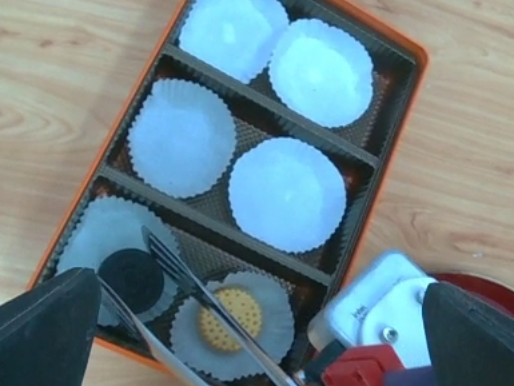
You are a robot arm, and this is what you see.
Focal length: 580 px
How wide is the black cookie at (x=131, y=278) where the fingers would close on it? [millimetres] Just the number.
47
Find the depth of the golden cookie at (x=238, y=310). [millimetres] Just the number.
439
